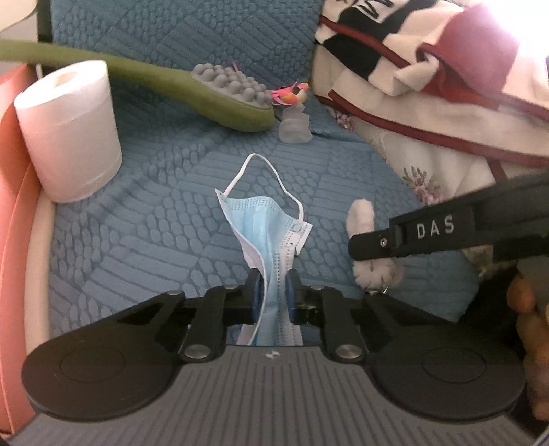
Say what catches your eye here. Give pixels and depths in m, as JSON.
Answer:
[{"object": "green long-handled massage brush", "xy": [213, 93], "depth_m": 0.235}, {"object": "white toilet roll", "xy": [69, 130], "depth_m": 0.147}, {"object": "blue quilted cushion", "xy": [154, 223], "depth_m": 0.191}]

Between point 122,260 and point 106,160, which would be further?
point 106,160

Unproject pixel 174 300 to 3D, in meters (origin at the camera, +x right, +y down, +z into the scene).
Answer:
(-0.038, 0.031, 0.088)

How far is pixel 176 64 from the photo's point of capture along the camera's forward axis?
0.869 ft

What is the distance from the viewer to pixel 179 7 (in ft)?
0.694

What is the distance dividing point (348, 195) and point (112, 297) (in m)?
0.224

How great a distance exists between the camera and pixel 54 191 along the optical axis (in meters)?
0.176

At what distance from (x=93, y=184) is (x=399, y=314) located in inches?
9.81

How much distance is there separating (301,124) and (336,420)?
0.977ft

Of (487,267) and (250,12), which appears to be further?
(250,12)

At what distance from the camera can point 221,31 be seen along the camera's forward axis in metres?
0.258

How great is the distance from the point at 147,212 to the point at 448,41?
321 mm

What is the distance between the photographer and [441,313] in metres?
0.175

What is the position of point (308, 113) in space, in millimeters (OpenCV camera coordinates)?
(46, -141, 334)

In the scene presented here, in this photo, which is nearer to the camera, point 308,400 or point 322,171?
point 308,400

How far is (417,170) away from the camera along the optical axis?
10.34 inches

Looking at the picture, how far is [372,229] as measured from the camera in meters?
0.182

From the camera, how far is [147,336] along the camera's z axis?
2.46 inches
